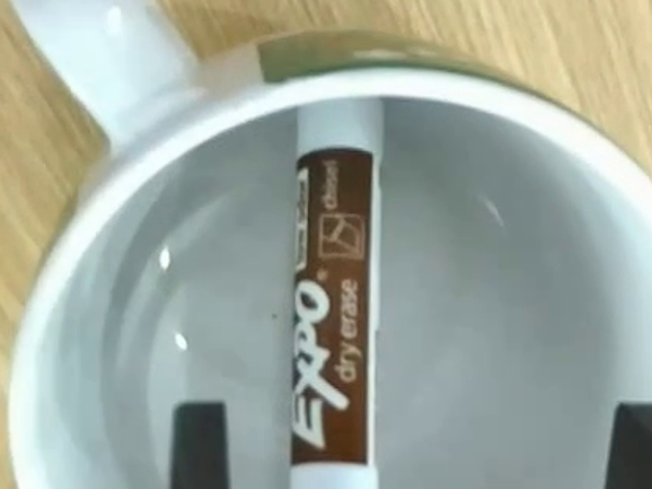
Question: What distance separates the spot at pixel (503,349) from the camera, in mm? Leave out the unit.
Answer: 262

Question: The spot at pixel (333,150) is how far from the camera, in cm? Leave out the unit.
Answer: 20.7

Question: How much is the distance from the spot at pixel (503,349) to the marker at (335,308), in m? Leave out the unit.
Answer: 0.080

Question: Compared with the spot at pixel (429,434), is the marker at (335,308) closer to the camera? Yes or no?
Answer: yes

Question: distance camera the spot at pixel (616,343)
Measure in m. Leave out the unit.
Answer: 0.228

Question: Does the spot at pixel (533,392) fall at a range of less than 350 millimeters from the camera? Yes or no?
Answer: yes

